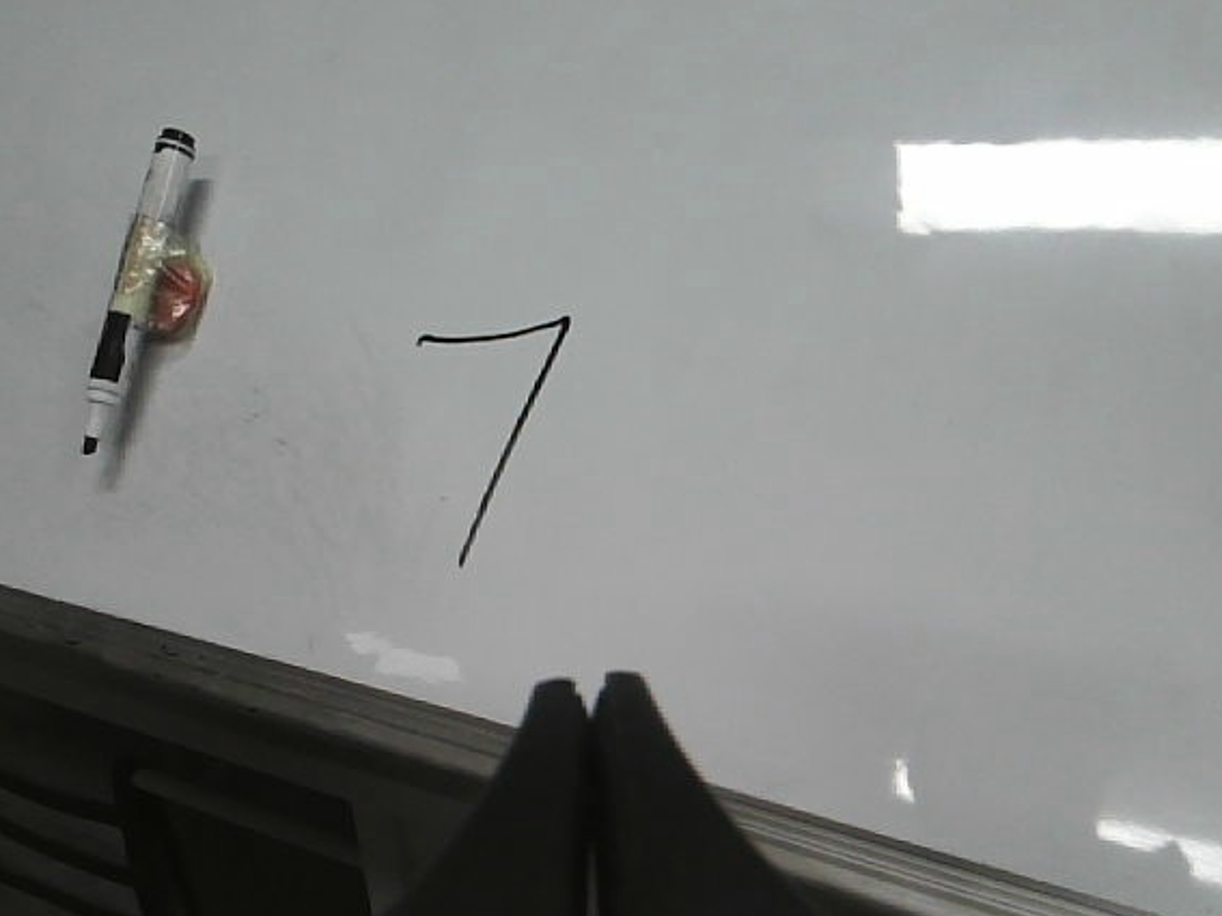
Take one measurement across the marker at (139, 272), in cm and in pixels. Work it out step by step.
Actual span ≈ 13.7 cm
Endpoints: (92, 453), (177, 130)
Apparent span = sqrt((177 - 92)^2 + (453 - 130)^2) = 334 px
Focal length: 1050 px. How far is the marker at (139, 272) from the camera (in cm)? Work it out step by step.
Distance = focal length * actual span / apparent span = 1050 * 13.7 / 334 = 43.1 cm
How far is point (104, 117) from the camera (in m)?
0.51
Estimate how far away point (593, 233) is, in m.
0.38
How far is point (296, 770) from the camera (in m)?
0.40
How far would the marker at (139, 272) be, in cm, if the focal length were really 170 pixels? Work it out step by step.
Distance = focal length * actual span / apparent span = 170 * 13.7 / 334 = 7.0 cm
